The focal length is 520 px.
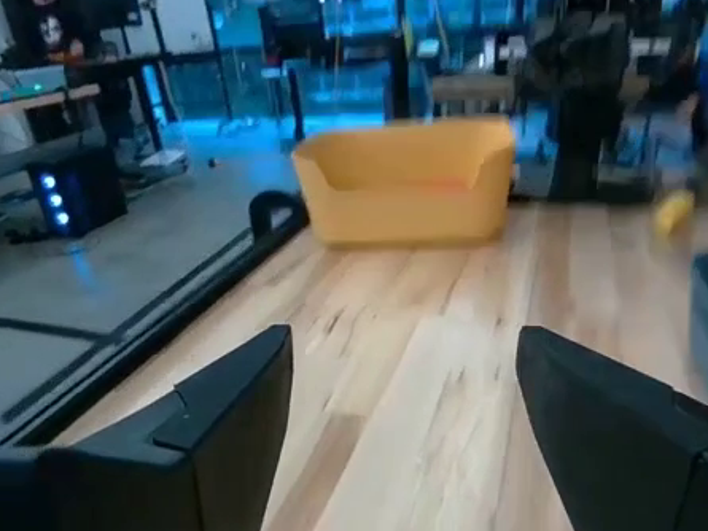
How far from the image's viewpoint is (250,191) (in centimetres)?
393.4

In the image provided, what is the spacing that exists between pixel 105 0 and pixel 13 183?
1449 millimetres

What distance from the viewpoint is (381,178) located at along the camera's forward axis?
2.590 feet

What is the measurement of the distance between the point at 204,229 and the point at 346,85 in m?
1.63

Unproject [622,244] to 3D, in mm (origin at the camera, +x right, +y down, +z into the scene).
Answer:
(310, -25, 586)

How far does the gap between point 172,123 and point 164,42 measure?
2.100 feet

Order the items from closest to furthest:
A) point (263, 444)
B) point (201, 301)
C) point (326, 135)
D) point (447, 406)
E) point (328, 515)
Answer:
1. point (263, 444)
2. point (328, 515)
3. point (447, 406)
4. point (201, 301)
5. point (326, 135)

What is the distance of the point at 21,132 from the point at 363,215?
372.6cm

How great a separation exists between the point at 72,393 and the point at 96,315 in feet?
7.32

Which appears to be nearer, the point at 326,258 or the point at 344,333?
the point at 344,333

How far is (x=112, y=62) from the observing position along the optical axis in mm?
3907

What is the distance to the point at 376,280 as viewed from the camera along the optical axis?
0.57 meters

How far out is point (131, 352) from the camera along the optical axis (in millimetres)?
471

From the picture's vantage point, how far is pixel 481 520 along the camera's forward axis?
296mm

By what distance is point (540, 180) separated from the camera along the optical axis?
29.81 inches

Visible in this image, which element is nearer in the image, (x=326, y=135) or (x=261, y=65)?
(x=326, y=135)

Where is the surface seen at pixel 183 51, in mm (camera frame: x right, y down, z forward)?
(-1365, -1718, 4128)

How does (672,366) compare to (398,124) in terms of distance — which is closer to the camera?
(672,366)

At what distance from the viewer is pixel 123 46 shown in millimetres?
4034

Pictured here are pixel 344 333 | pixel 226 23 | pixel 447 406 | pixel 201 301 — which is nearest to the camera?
pixel 447 406

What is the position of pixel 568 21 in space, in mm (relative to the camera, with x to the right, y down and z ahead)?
(228, -259, 538)

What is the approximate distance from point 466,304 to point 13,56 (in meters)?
4.25

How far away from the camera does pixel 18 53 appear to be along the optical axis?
3.60 metres
